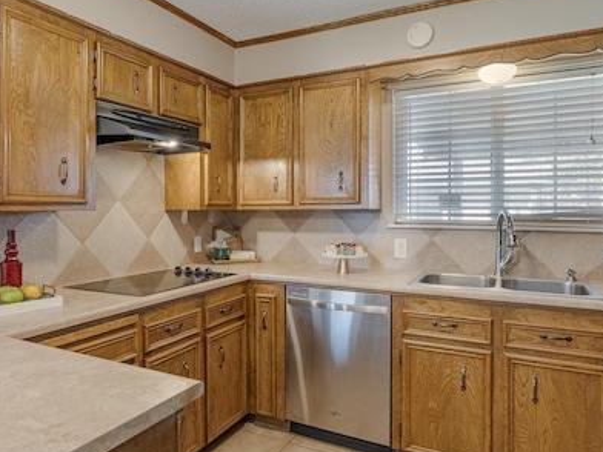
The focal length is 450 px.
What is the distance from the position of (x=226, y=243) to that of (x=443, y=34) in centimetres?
200

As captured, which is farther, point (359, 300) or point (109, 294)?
point (359, 300)

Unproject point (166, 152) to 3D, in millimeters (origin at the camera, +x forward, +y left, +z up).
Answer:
(2815, 868, 471)

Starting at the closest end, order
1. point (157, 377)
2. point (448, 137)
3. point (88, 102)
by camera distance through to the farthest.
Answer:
point (157, 377), point (88, 102), point (448, 137)

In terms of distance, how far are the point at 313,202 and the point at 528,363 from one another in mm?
1469

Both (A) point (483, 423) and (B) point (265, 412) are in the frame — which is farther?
(B) point (265, 412)

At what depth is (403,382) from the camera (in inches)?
94.8

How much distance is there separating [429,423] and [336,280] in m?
0.85

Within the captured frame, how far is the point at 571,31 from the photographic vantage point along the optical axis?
2.40 m

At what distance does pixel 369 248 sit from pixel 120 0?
210 cm

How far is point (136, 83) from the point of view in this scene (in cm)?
234

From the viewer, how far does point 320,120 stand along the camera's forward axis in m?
2.92

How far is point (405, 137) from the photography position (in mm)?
3014

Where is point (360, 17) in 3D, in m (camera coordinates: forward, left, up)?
(2.83, -0.37, 1.32)

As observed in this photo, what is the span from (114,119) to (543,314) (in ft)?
7.27

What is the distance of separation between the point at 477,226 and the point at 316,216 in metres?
1.05

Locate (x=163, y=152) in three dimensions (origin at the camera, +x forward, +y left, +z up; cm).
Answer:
(283, 89, 47)

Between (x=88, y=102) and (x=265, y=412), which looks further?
(x=265, y=412)

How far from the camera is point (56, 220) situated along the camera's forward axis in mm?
2255

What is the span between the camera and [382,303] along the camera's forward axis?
243cm

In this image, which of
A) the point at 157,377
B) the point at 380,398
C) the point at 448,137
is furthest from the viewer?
the point at 448,137

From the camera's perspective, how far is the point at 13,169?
174 cm

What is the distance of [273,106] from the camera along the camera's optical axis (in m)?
3.08
